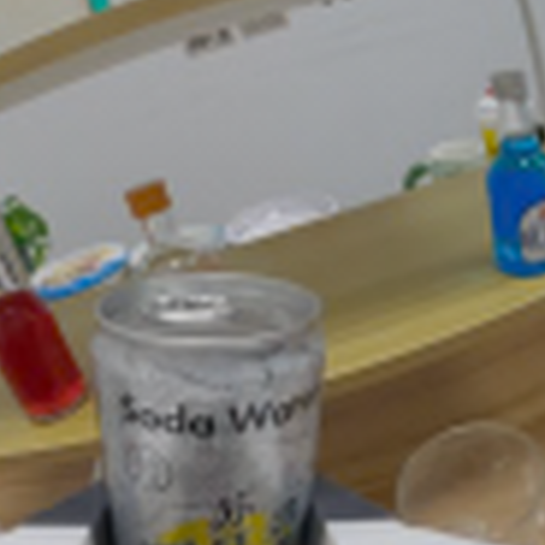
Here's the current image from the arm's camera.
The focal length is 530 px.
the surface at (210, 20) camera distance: 9 inches
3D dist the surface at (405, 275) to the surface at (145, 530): 8 inches
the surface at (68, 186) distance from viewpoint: 77 inches
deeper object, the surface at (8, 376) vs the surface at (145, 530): the surface at (8, 376)
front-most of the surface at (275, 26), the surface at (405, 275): the surface at (405, 275)
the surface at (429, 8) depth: 74 inches
